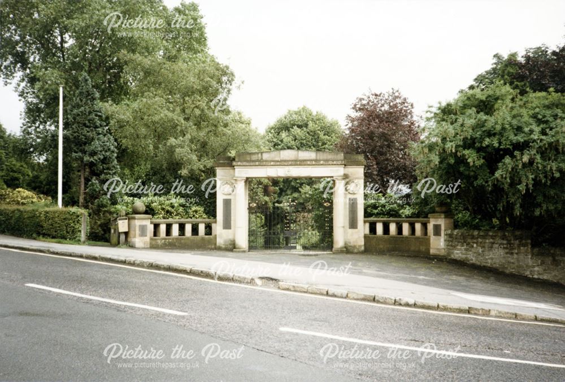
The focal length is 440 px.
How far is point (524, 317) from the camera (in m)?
8.461
